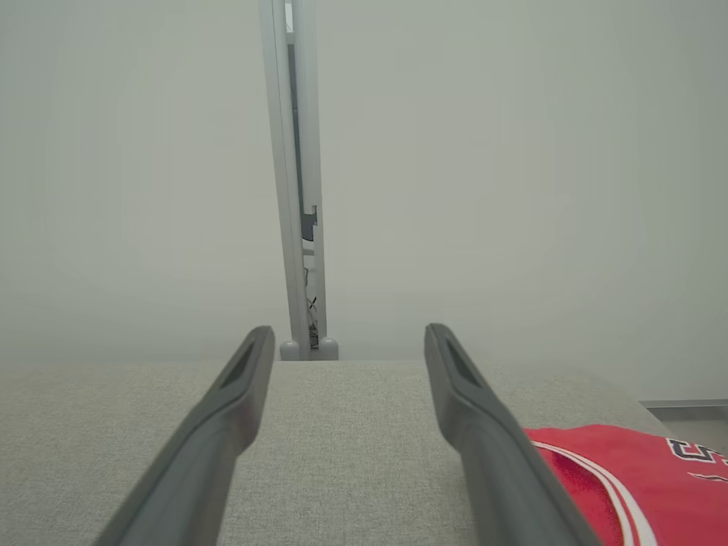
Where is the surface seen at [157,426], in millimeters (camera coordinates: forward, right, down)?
(320, -191, 141)

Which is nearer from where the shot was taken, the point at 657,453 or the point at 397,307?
the point at 657,453

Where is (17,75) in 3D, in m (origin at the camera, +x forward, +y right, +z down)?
(0.556, -0.543, -0.311)

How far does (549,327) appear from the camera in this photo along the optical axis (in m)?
0.76

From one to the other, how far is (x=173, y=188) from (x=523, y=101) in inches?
23.44

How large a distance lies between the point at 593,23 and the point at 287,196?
0.55 metres

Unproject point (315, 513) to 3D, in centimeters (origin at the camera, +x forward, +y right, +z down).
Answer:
(24.4, -3.4, 16.7)

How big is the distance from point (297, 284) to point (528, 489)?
26.03 inches

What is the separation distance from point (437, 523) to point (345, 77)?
1.989 feet

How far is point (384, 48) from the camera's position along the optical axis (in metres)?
0.60

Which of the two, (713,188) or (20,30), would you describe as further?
(713,188)

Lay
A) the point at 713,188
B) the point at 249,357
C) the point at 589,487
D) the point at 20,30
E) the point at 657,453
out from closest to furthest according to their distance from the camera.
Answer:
1. the point at 249,357
2. the point at 589,487
3. the point at 657,453
4. the point at 20,30
5. the point at 713,188

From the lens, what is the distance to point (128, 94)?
582 millimetres

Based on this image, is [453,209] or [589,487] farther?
[453,209]

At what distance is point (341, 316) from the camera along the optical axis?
72.9 centimetres

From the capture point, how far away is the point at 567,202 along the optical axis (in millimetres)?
683

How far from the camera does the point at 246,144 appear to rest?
0.62m

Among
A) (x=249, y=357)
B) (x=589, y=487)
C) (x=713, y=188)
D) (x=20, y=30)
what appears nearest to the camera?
(x=249, y=357)

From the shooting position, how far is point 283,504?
0.25m

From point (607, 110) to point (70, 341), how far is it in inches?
41.56

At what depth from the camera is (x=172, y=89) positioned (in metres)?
0.59

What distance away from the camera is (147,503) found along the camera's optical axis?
55 mm

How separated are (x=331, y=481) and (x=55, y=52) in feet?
2.39
